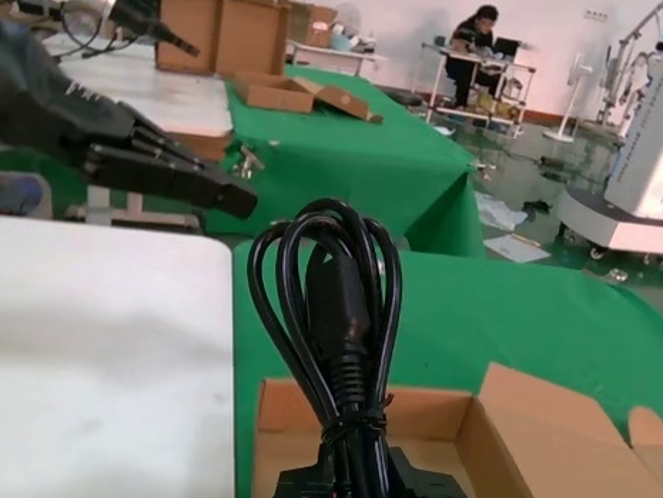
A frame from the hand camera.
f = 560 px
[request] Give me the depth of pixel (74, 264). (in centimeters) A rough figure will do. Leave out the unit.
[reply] 63
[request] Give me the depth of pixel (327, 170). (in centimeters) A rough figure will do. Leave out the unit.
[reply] 125
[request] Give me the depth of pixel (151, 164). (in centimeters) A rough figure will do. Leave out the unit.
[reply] 34
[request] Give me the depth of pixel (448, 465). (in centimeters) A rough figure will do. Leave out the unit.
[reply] 45
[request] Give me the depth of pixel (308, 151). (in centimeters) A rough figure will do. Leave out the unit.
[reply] 123
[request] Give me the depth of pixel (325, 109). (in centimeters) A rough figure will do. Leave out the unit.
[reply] 159
